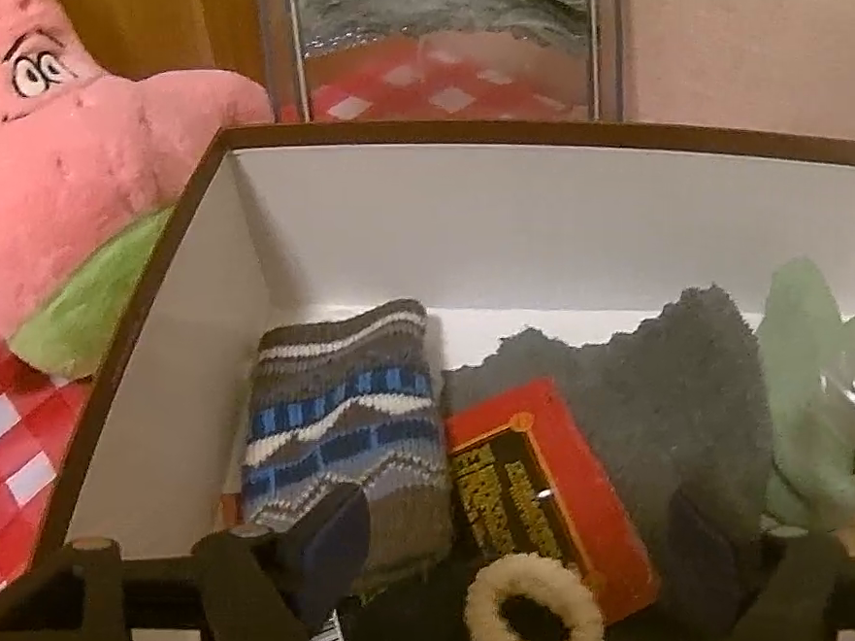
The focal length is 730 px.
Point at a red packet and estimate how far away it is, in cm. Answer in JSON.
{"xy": [530, 486], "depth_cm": 28.4}
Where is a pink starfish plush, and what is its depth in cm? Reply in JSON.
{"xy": [78, 161], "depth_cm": 27.9}
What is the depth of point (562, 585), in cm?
23.5
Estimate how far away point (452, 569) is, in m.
0.261
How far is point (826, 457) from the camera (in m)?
0.247
